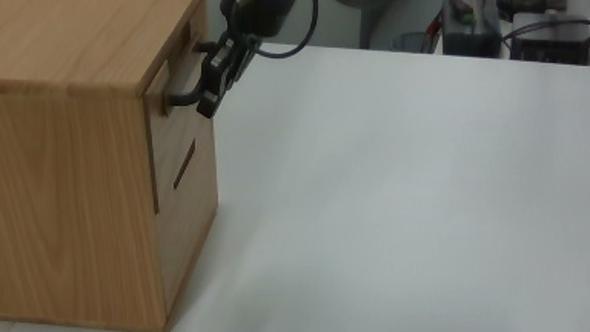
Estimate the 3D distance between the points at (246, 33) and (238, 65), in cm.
4.9
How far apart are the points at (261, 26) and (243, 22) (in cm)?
2.1
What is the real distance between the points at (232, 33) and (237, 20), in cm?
1.5
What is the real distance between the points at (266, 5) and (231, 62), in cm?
8.1
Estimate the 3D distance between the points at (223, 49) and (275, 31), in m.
0.061
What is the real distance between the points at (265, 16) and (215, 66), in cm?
7.5
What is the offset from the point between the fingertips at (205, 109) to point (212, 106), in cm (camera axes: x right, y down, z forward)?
0.9, -0.1, -1.6
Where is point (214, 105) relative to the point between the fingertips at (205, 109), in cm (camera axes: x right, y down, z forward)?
1.1, -0.2, -1.8
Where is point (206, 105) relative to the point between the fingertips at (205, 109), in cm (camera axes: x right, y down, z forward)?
0.1, -0.1, -2.1
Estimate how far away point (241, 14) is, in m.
1.012
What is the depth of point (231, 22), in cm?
102.3
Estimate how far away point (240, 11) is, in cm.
101.2
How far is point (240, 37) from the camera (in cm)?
102.8
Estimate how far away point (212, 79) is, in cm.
105.4
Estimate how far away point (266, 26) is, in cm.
102.1
